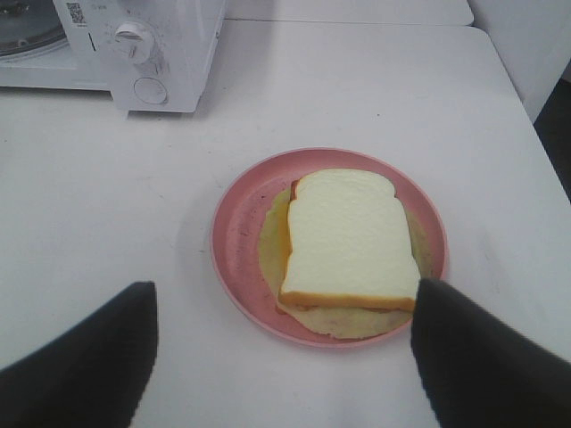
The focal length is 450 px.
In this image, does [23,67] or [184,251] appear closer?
[184,251]

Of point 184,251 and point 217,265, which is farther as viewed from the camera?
point 184,251

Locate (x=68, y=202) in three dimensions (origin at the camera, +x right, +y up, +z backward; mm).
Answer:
(-219, -6, -454)

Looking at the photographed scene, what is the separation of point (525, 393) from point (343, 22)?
0.685 metres

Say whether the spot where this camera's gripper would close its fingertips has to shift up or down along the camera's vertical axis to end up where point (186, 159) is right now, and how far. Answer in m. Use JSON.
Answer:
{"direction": "up", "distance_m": 0.073}

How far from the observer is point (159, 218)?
1.446 ft

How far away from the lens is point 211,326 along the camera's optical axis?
0.369 m

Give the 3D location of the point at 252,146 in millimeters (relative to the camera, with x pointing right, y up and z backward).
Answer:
(-37, 57, -508)

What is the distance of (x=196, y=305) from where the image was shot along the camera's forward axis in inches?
14.99

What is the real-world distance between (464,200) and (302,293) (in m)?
0.221

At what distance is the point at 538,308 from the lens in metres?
0.383

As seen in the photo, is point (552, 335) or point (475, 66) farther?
point (475, 66)

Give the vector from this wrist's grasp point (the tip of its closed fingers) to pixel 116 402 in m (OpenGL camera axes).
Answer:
(-0.035, -0.011, 0.027)

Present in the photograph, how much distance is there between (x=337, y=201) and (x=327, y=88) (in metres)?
0.240

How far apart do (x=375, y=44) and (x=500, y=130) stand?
0.733 ft

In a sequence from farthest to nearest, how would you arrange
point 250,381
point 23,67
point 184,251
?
point 23,67
point 184,251
point 250,381

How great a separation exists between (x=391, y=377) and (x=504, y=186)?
247mm

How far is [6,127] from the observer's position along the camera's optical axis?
0.526 m

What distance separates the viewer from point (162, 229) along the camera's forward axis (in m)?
0.432

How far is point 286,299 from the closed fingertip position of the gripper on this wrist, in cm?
22.8

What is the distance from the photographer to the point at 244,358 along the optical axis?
0.352 metres

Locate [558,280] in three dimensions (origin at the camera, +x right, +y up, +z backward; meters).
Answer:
(0.243, -0.074, -0.401)

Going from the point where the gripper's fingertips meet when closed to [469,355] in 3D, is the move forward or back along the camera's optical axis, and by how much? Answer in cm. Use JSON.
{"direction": "back", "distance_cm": 2.9}

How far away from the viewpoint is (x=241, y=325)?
14.54 inches

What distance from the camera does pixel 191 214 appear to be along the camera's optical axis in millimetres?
444

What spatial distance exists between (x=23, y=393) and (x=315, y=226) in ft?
1.015

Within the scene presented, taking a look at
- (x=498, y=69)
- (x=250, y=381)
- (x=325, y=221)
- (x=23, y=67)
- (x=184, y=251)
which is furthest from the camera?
(x=498, y=69)
